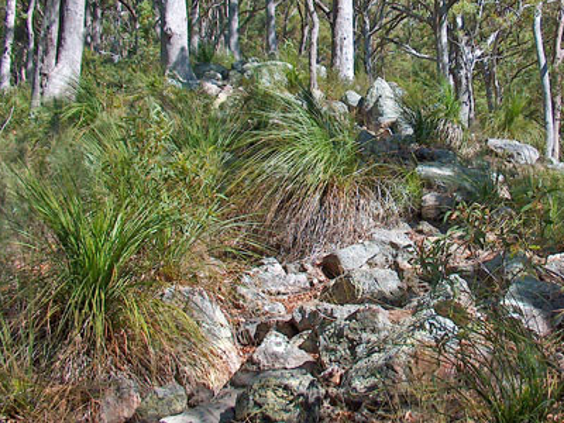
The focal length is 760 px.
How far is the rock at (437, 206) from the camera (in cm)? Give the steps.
Endpoints: (419, 204), (455, 204)
Real span ≈ 32.5 cm
Span in pixels = 455 - 419 = 36 px
Distance = focal length * real span / span in pixels = 760 * 32.5 / 36 = 686.1 cm
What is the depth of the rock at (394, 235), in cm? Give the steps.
Endpoints: (370, 238), (411, 235)
Real span ≈ 34.1 cm
Span in pixels = sqrt((411 - 370)^2 + (238 - 235)^2) = 41 px
Distance = focal length * real span / span in pixels = 760 * 34.1 / 41 = 632.1 cm
